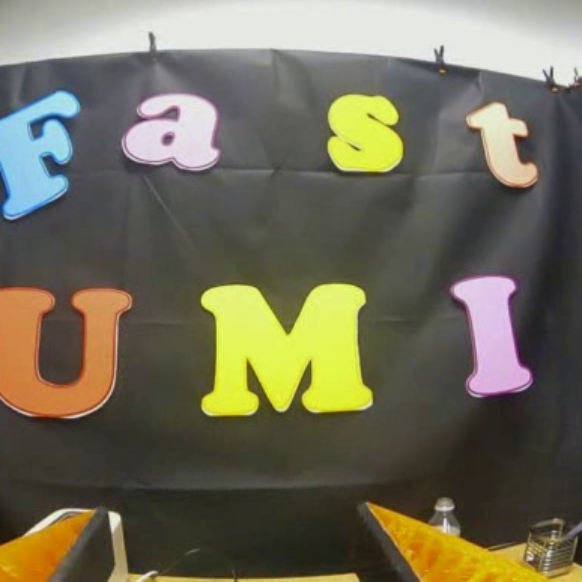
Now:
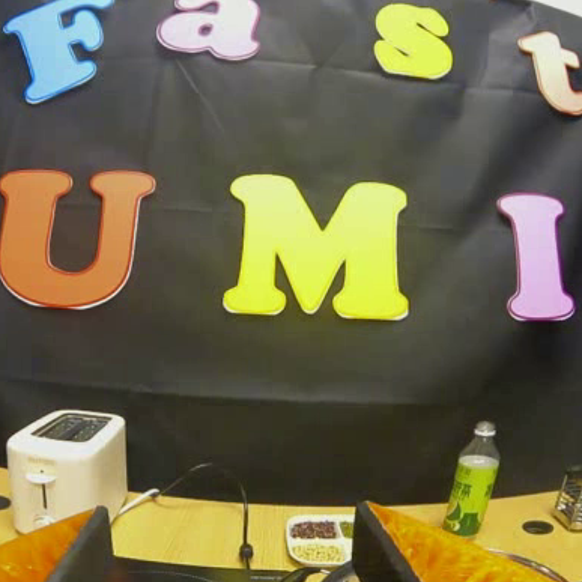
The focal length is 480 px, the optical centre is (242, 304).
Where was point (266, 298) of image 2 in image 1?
[241, 400]
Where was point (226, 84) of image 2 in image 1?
[190, 196]
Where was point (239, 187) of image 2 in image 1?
[209, 299]
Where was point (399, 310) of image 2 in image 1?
[364, 401]
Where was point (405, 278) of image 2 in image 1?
[367, 371]
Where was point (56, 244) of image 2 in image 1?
[44, 359]
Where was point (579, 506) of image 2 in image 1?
[545, 556]
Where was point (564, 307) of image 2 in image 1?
[522, 379]
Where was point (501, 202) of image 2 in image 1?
[455, 288]
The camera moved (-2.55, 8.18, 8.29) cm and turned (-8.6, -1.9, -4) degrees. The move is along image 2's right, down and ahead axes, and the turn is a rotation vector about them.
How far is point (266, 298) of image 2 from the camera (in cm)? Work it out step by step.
In image 1: (241, 400)
Lens distortion: too large to triangulate
Depth by eye ≈ 83.5 cm
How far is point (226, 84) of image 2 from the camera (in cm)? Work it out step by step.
In image 1: (190, 196)
Lens distortion: too large to triangulate
Depth by eye ≈ 87.7 cm
